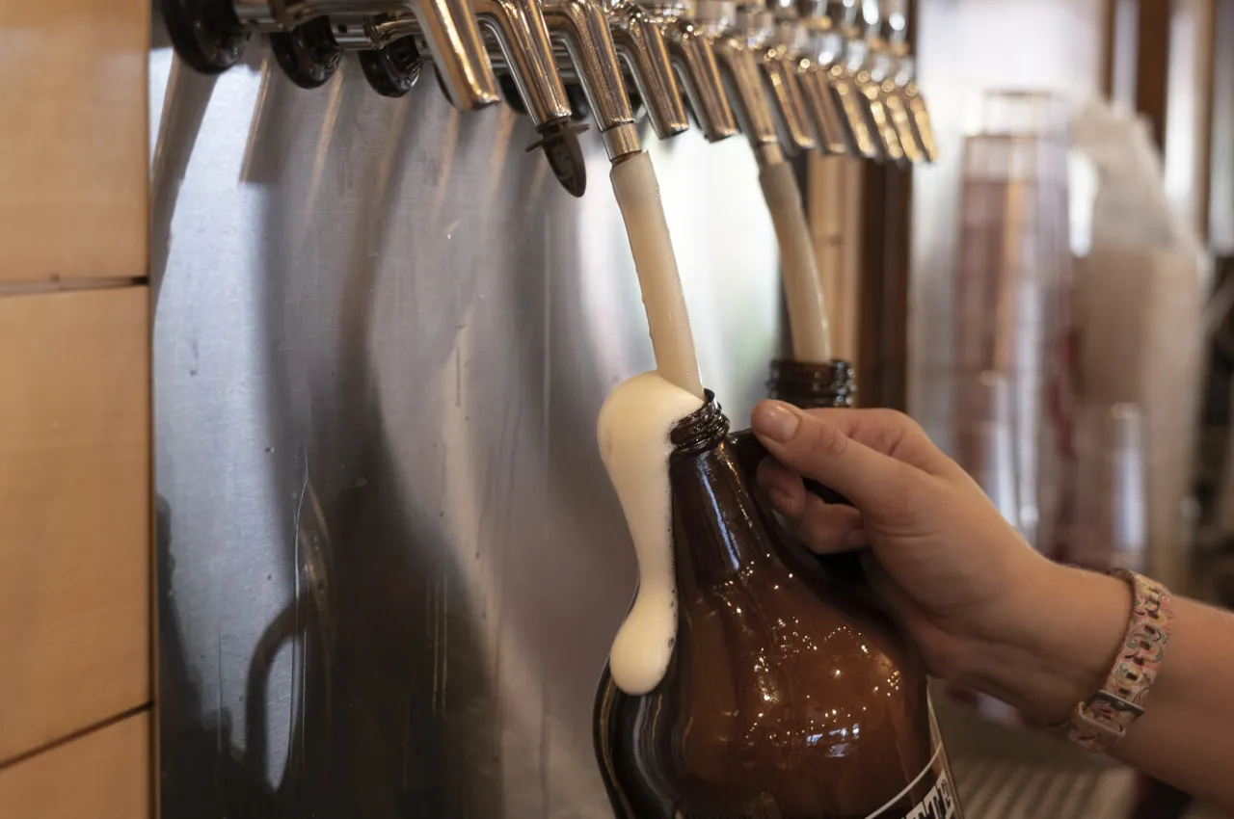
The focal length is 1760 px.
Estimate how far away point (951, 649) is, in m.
0.745
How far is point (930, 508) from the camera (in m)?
0.664
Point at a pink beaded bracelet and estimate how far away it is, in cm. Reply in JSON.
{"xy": [1127, 669], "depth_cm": 70.7}
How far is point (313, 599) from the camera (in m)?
0.625
